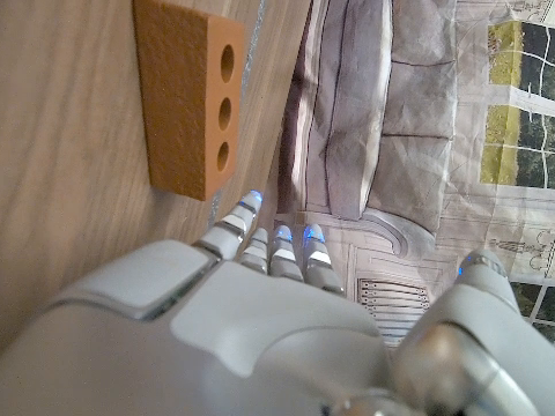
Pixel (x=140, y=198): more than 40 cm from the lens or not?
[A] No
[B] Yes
[A]
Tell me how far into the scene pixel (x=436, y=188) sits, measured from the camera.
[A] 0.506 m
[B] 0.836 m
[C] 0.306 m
[A]
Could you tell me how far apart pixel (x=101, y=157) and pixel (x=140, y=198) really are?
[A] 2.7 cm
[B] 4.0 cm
[B]
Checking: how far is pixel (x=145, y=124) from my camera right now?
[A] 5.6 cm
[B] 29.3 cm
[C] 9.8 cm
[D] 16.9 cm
[D]
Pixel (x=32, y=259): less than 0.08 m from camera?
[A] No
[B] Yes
[A]
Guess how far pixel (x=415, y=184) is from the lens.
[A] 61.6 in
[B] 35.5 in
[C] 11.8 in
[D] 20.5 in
[D]
